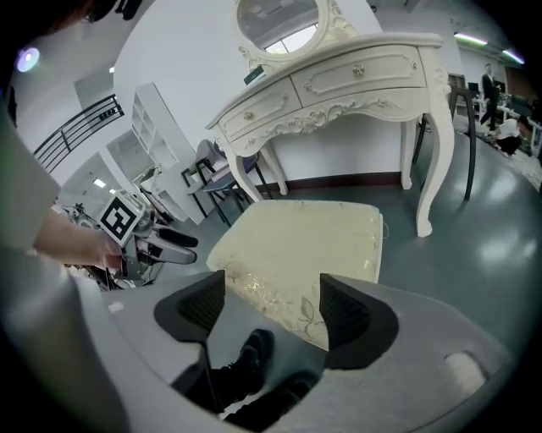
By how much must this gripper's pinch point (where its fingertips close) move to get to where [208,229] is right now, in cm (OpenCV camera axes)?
(-67.5, 13.2, 120.2)

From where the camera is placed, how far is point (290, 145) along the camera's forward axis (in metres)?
0.87

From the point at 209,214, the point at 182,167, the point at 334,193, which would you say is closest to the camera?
the point at 334,193

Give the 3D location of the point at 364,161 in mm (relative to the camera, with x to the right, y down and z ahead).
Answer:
(613, -340, 700)

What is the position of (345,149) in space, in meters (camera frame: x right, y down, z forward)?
(0.483, -0.412, 0.712)

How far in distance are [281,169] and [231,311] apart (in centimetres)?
108.9

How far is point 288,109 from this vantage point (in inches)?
14.58

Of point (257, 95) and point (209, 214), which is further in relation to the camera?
point (209, 214)

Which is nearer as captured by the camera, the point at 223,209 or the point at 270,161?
the point at 270,161

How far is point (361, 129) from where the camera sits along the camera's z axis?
582mm

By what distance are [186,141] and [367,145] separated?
5.999 ft

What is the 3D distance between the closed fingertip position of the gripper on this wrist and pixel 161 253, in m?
0.20

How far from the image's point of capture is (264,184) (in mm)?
1049

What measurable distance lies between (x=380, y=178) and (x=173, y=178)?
192.5cm

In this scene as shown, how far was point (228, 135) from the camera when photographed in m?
0.55

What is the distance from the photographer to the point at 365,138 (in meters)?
0.60

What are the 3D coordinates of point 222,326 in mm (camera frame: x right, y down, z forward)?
(-277, 642, 557)

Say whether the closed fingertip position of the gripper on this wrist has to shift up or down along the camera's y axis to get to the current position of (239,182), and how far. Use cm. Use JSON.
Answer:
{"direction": "up", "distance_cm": 23.6}

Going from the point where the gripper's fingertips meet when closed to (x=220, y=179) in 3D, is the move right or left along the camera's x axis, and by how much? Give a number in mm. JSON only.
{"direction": "left", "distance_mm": 356}

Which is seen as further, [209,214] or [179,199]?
[209,214]

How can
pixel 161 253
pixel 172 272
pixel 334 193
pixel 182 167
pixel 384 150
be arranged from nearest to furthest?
pixel 161 253, pixel 384 150, pixel 334 193, pixel 172 272, pixel 182 167

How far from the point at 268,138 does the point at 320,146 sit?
48.4cm

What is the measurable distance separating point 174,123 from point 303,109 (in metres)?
1.67

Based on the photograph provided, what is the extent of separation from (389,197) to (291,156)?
74.2cm

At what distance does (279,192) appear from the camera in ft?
3.99

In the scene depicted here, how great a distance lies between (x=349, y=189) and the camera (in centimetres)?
85.1

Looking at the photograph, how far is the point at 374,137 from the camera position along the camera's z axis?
569 millimetres
